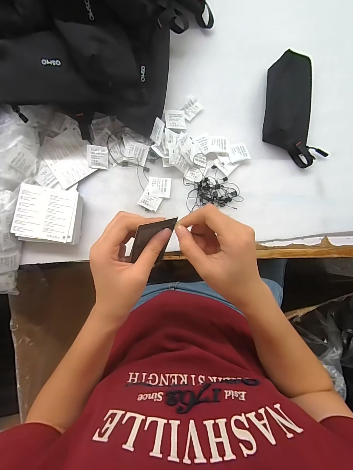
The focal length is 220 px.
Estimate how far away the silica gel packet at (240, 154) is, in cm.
43.2
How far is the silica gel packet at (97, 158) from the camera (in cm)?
42.8
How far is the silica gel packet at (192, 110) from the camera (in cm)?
44.3
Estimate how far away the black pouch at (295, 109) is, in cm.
42.1
